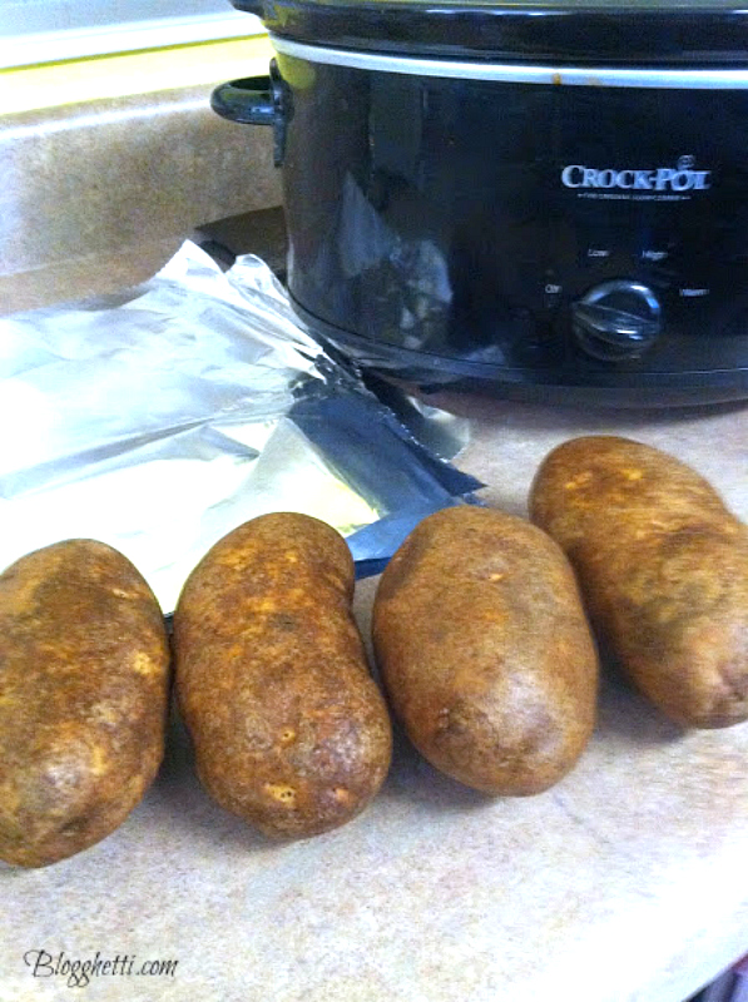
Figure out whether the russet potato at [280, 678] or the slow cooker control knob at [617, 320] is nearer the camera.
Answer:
the russet potato
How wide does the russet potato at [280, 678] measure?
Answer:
7.1cm
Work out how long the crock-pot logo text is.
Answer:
6.6cm
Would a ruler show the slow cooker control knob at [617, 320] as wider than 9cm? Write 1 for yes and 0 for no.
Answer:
0
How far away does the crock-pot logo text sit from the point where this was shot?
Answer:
65.8cm
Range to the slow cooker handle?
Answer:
79.4cm
